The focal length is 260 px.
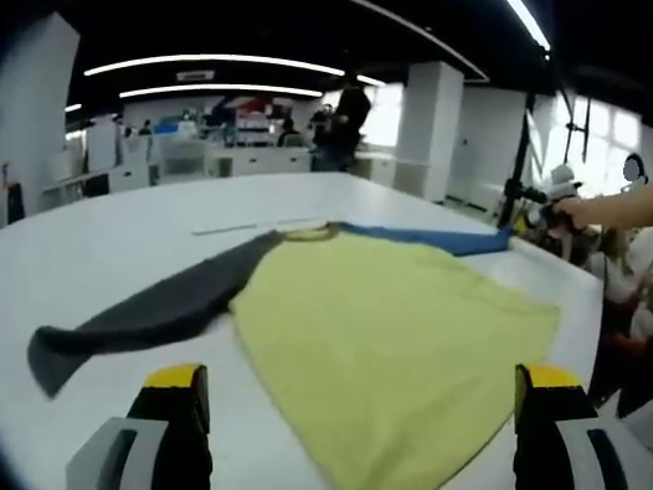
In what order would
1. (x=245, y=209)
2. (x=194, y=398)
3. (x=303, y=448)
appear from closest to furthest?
(x=194, y=398) → (x=303, y=448) → (x=245, y=209)

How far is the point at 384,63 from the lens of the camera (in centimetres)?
410.1

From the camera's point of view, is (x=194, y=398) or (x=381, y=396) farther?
(x=381, y=396)

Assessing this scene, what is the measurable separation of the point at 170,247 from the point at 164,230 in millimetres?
102

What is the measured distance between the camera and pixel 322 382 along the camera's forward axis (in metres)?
0.189

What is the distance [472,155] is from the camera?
4159mm

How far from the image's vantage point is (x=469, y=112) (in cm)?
400.8

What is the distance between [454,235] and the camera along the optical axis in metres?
0.522

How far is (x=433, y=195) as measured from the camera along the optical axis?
167.22 inches

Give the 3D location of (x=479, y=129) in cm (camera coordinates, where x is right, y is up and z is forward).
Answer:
(274.3, 219.4, 393.2)

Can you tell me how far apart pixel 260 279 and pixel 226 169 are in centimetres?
220.6

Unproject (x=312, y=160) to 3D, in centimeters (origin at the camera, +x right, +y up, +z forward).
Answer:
(-16.1, 87.1, 263.8)

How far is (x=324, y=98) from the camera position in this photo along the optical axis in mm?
5689

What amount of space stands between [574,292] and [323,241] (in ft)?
1.621

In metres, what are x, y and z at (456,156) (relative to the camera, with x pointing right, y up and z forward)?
(2.455, 1.750, 4.464)

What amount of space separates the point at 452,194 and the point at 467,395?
5.222 m

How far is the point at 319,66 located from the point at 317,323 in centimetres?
551.8

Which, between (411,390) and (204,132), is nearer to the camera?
(411,390)

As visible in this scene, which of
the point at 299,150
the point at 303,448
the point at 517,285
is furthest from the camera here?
the point at 299,150

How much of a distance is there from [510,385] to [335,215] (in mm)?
501

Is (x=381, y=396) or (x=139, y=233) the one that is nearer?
(x=381, y=396)

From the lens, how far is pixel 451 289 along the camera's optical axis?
1.083 ft

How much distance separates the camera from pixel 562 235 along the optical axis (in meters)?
0.369
